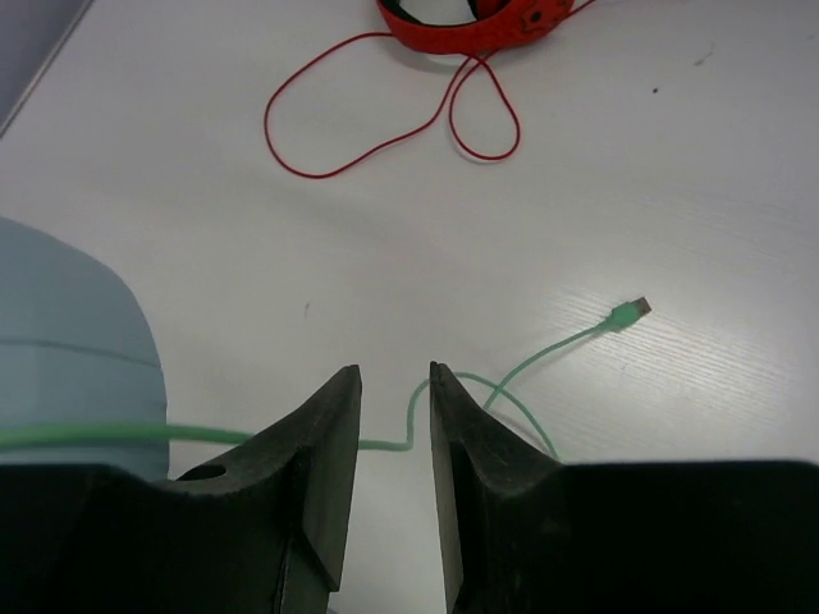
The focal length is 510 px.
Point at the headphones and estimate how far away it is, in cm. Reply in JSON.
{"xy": [504, 22], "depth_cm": 40.1}
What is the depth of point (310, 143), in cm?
46.2
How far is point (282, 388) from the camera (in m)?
0.402
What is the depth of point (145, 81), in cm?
52.7
